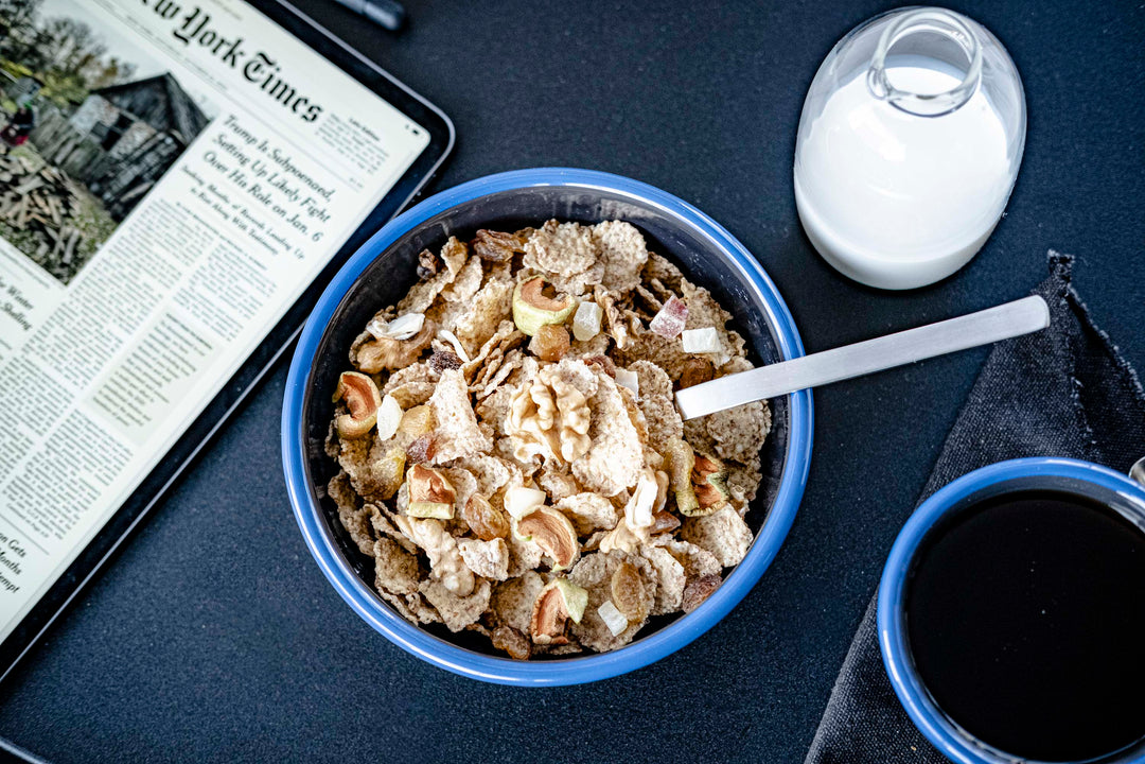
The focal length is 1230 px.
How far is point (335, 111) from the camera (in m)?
0.401
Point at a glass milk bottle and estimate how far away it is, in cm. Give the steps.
Position in the image: (910, 148)
Endpoints: (868, 283), (948, 11)
Apparent size = √((948 - 868)² + (283 - 11)²) = 284 px
Physical size ≈ 8.1 cm
Distance = focal length · physical size / apparent size = 1230 · 8.1 / 284 = 35.1 cm
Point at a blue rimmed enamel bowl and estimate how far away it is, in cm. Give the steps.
Position in the image: (397, 278)
Endpoints: (286, 485), (786, 306)
Apparent size = √((786 - 286)² + (485 - 306)²) = 531 px
Physical size ≈ 15.5 cm
Distance = focal length · physical size / apparent size = 1230 · 15.5 / 531 = 35.9 cm
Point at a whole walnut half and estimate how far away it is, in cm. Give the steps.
Position in the image: (548, 420)
Endpoints: (530, 384), (571, 461)
Apparent size = √((571 - 530)² + (461 - 384)²) = 87 px
Physical size ≈ 2.4 cm
Distance = focal length · physical size / apparent size = 1230 · 2.4 / 87 = 33.9 cm
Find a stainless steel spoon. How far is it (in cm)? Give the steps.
Position in the image: (864, 358)
Endpoints: (675, 402), (1046, 313)
Apparent size = √((1046 - 675)² + (402 - 313)²) = 382 px
Physical size ≈ 10.7 cm
Distance = focal length · physical size / apparent size = 1230 · 10.7 / 382 = 34.5 cm
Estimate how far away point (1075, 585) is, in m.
0.336
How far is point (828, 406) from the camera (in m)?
0.387
